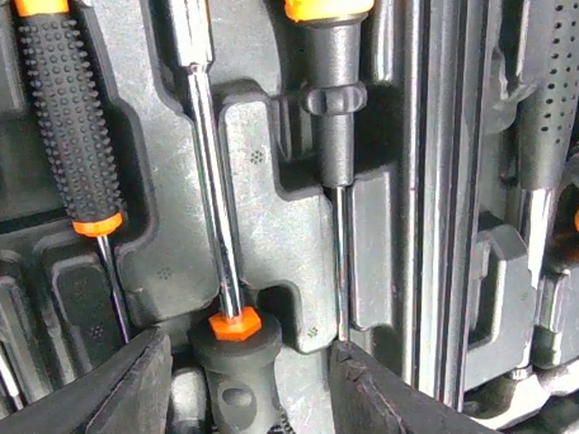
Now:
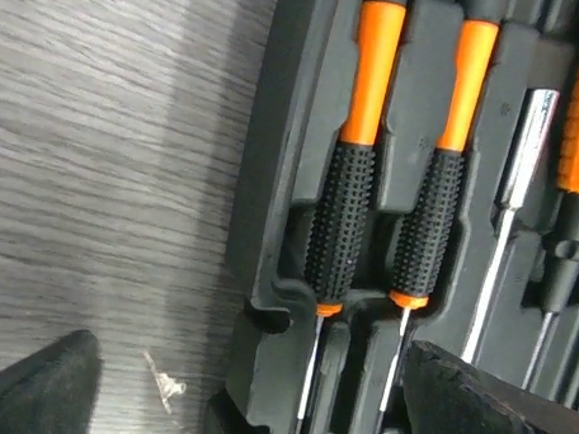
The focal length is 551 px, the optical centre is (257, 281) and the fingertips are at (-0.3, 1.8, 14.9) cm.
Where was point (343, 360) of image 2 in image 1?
[25, 319]
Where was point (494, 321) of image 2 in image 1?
[247, 219]
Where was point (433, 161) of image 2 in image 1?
[20, 38]
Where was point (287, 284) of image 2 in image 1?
out of view
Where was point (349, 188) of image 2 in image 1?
out of view
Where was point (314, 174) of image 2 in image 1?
out of view
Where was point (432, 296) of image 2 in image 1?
[127, 212]
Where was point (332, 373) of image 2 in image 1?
[13, 338]
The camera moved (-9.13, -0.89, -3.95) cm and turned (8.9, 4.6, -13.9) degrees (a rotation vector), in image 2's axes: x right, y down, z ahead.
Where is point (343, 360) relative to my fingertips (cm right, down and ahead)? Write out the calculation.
Same point in image 1: (25, 319)
Lens distortion: small
Corrected for the turn = (25, 319) rotated by (-8.9, -4.6, 13.9) degrees = (-46, 343)
Disparity in x = -46 - 343 = -389 px
Pixels from centre = -46 - 257 = -303 px
Depth = (focal length * move right - pixels from centre * move ahead) / disparity = (551 * (-9.13) - (-303) * (-3.95)) / (-389) = (-5030.63 - 1196.85) / (-389) = -6227.48 / (-389) = 16.0 cm
Right of the camera = (x - centre x) * depth / focal length = (343 - 257) * 16.0 / 551 = 2.5 cm
Down from the camera = (y - centre y) * depth / focal length = (360 - 281) * 16.0 / 551 = 2.3 cm
Offset = (right, down, depth) - fingertips = (2.5, 2.3, 16.0) - (-0.3, 1.8, 14.9) = (2.8, 0.5, 1.1) cm
Between the fingers? maybe
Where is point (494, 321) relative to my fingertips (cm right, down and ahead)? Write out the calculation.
Same point in image 1: (247, 219)
Lens distortion: small
Corrected for the turn = (247, 219) rotated by (-8.9, -4.6, 13.9) degrees = (208, 298)
Disparity in x = 208 - 494 = -286 px
Pixels from centre = 208 - 257 = -49 px
Depth = (focal length * move right - pixels from centre * move ahead) / disparity = (551 * (-9.13) - (-49) * (-3.95)) / (-286) = (-5030.63 - 193.55) / (-286) = -5224.18 / (-286) = 18.3 cm
Right of the camera = (x - centre x) * depth / focal length = (494 - 257) * 18.3 / 551 = 7.9 cm
Down from the camera = (y - centre y) * depth / focal length = (321 - 281) * 18.3 / 551 = 1.3 cm
Offset = (right, down, depth) - fingertips = (7.9, 1.3, 18.3) - (-0.3, 1.8, 14.9) = (8.2, -0.5, 3.4) cm
Between the fingers? no
